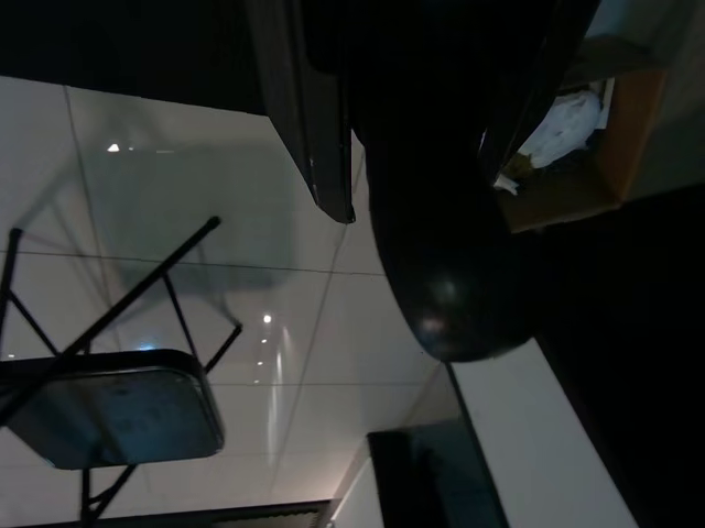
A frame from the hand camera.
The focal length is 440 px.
pixel (186,168) distance from lens = 34.4 inches
closer: pixel (60,251) or pixel (599,440) = Pixel (599,440)
farther from camera (pixel (556,213) vs pixel (212,295)) = Pixel (212,295)
